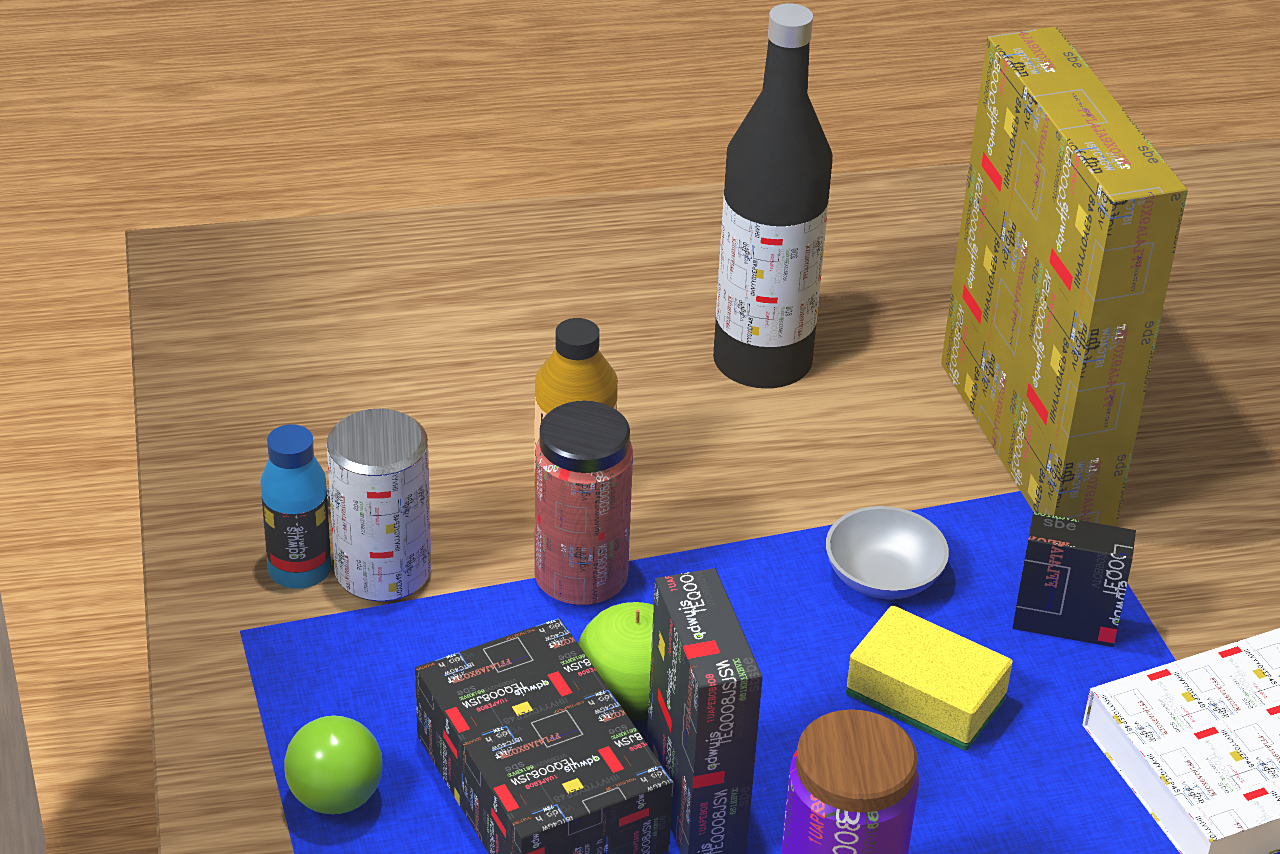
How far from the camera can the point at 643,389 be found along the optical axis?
1901 millimetres

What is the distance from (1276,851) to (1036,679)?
196 millimetres

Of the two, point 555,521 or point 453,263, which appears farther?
point 453,263

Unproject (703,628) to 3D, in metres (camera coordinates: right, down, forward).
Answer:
(0.037, 0.117, 1.480)

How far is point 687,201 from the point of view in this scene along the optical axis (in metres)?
2.09

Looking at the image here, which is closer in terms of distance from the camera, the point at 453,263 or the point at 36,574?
the point at 453,263

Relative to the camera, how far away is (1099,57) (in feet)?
12.00

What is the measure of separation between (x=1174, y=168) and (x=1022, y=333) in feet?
1.46

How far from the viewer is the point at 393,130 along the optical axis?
3457 mm

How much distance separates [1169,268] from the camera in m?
1.65

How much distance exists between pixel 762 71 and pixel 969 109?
0.30 meters

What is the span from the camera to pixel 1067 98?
1.69 meters

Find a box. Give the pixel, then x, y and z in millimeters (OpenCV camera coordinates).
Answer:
(1059, 275), at (280, -101, 1697)

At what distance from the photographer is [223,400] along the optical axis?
73.82 inches

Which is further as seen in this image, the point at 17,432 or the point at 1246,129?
the point at 1246,129

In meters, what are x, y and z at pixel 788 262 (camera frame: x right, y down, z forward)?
(0.107, -0.119, 1.831)

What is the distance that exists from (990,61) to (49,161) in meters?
1.93

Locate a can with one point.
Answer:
[380,504]

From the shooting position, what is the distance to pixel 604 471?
1.65 metres
